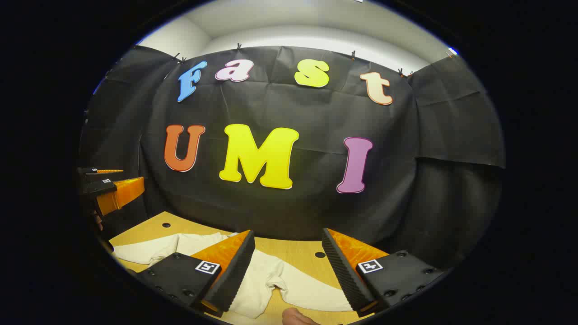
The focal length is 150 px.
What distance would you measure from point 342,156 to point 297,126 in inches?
11.06

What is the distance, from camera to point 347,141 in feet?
2.288

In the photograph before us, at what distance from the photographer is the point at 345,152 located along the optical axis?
69.8cm

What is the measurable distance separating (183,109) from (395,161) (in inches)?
51.17

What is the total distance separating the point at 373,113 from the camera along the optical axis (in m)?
0.710

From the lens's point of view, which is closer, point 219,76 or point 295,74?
point 219,76

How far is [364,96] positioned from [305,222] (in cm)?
91.5

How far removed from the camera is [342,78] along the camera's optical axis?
75.0 cm

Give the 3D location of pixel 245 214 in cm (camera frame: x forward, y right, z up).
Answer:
(69.9, -23.4, -28.6)

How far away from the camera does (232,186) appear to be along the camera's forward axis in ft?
2.223

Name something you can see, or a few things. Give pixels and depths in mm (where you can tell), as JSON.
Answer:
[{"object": "light wooden table", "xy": [298, 251], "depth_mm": 613}, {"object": "sleeve", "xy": [311, 289]}]

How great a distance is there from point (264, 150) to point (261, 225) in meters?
0.451

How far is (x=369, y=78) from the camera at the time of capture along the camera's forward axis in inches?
28.66

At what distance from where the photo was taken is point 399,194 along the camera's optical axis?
0.672 metres

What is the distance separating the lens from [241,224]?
0.707m

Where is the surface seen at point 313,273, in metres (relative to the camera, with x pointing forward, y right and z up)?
(0.441, 0.098, -0.508)
